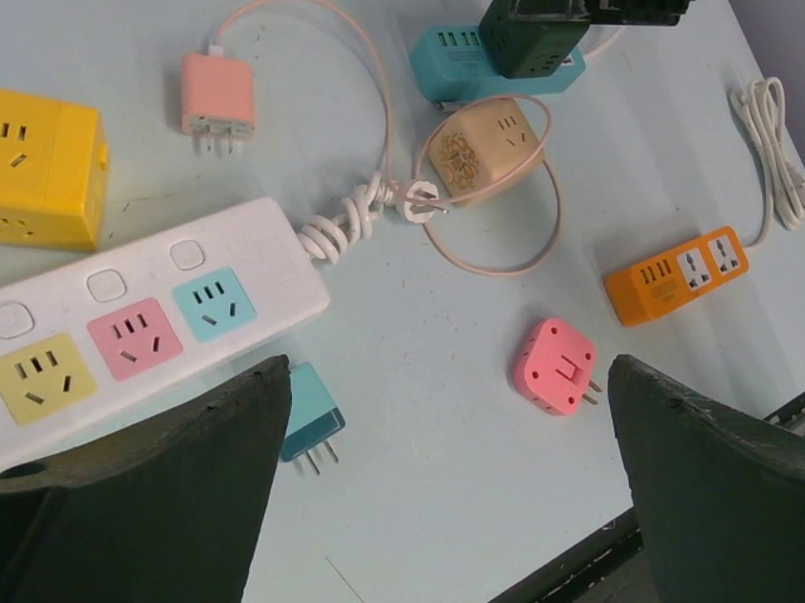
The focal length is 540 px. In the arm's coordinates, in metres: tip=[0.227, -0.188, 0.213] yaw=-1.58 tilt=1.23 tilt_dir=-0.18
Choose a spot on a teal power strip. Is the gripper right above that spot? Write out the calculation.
Teal power strip: at (455, 74)
Spot straight below the gripper: (310, 426)
Error right in the picture ≈ 0.088 m
Error up in the picture ≈ 0.267 m
Picture right, in the arm's axes = (cos(yaw), sin(yaw)) = (cos(-1.58), sin(-1.58)) = (-0.009, -1.000)
Picture up, in the arm's axes = (-sin(yaw), cos(yaw)) = (1.000, -0.009)
Move = error right × picture right + error up × picture up = 0.088 × (-0.009, -1.000) + 0.267 × (1.000, -0.009) = (0.266, -0.090) m
New position = tip + move = (0.227, -0.188) + (0.266, -0.090) = (0.493, -0.278) m
Length of the move = √(0.266² + (-0.090)²) = 0.281 m
Lined up (within 0.02 m)? 0.281 ≥ 0.02, so no
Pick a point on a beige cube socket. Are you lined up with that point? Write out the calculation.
Beige cube socket: at (484, 141)
Spot straight below the gripper: (310, 426)
Error right in the picture ≈ 0.098 m
Error up in the picture ≈ 0.196 m
Picture right, in the arm's axes = (cos(yaw), sin(yaw)) = (cos(-1.58), sin(-1.58)) = (-0.009, -1.000)
Picture up, in the arm's axes = (-sin(yaw), cos(yaw)) = (1.000, -0.009)
Move = error right × picture right + error up × picture up = 0.098 × (-0.009, -1.000) + 0.196 × (1.000, -0.009) = (0.195, -0.100) m
New position = tip + move = (0.227, -0.188) + (0.195, -0.100) = (0.422, -0.288) m
Length of the move = √(0.195² + (-0.100)²) = 0.219 m
Lined up (within 0.02 m)? 0.219 ≥ 0.02, so no
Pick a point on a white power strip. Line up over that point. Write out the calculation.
White power strip: at (55, 348)
Spot straight below the gripper: (310, 426)
Error right in the picture ≈ -0.125 m
Error up in the picture ≈ 0.031 m
Picture right, in the arm's axes = (cos(yaw), sin(yaw)) = (cos(-1.58), sin(-1.58)) = (-0.009, -1.000)
Picture up, in the arm's axes = (-sin(yaw), cos(yaw)) = (1.000, -0.009)
Move = error right × picture right + error up × picture up = -0.125 × (-0.009, -1.000) + 0.031 × (1.000, -0.009) = (0.032, 0.125) m
New position = tip + move = (0.227, -0.188) + (0.032, 0.125) = (0.259, -0.063) m
Length of the move = √(0.032² + 0.125²) = 0.129 m
Lined up before moving (within 0.02 m)? 0.129 ≥ 0.02, so no
